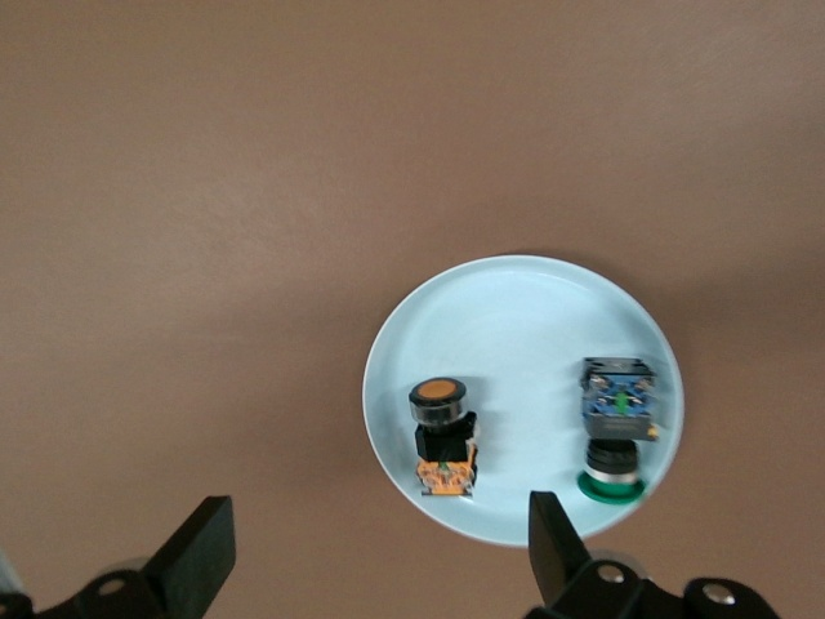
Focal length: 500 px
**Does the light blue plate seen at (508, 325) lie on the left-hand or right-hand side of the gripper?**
right

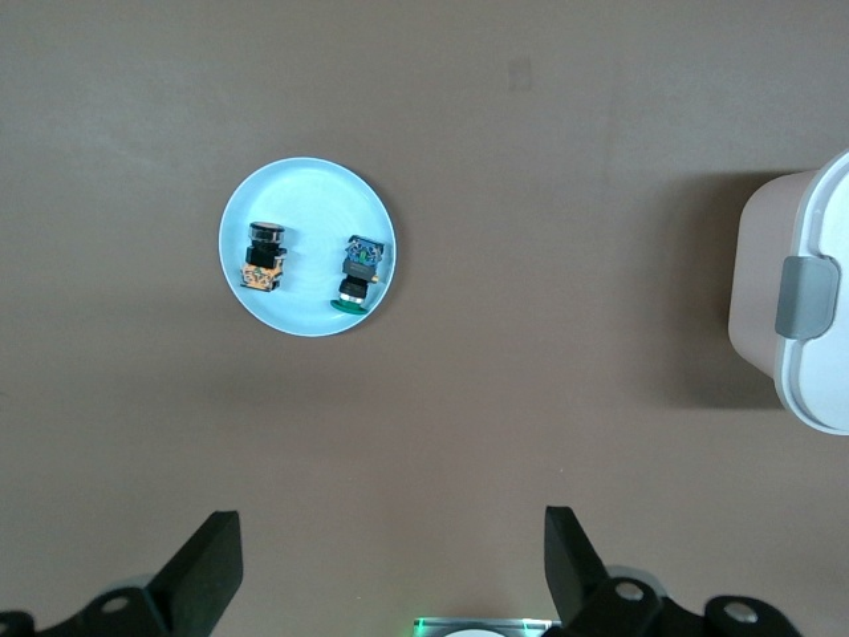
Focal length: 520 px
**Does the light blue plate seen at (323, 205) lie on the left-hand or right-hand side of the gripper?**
left

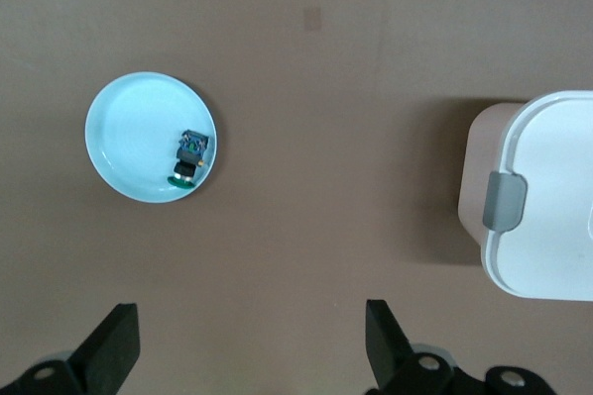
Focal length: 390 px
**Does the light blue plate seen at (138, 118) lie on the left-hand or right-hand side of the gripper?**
left

